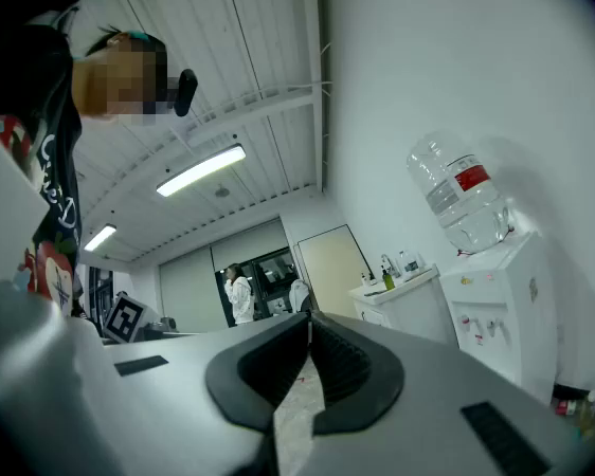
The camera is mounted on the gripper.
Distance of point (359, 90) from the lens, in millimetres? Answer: 907 millimetres from the camera.
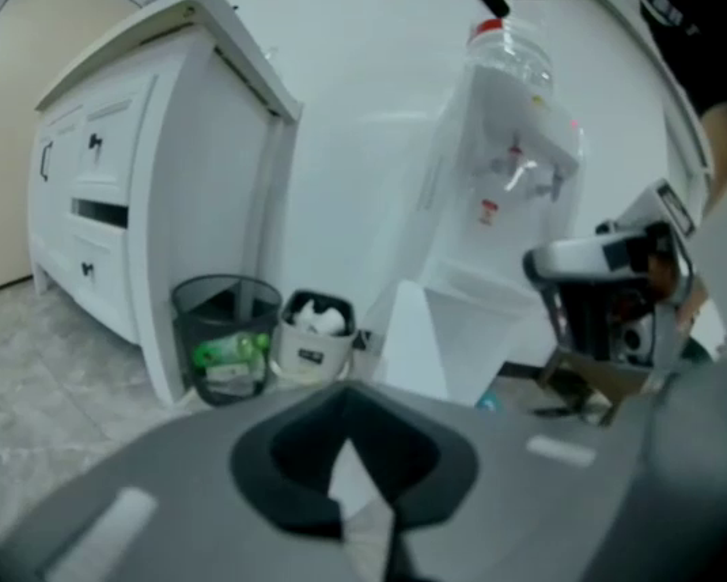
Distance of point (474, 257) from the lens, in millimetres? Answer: 365 millimetres from the camera.
